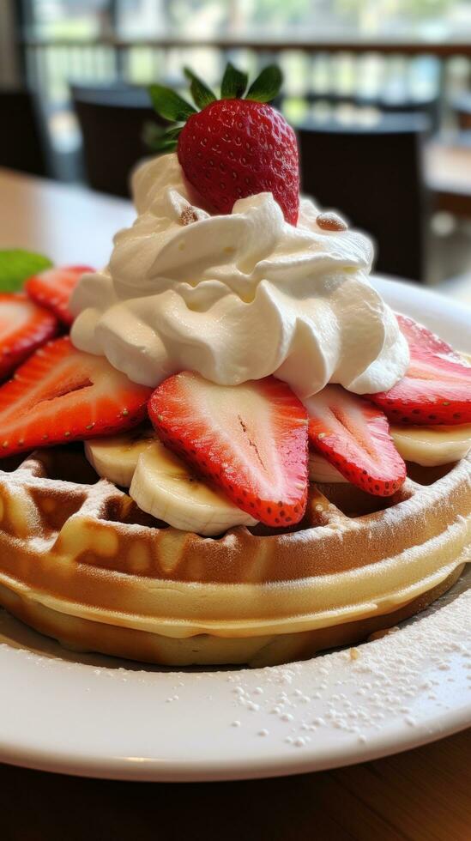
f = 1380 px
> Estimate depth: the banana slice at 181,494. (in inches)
13.1 in
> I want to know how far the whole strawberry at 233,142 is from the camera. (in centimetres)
37.4 cm
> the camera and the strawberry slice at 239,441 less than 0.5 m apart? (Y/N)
Y
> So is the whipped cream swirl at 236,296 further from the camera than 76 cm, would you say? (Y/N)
N
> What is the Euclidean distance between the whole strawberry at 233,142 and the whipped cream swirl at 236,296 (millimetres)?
43 mm
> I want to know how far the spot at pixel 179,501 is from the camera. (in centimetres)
33.0 cm
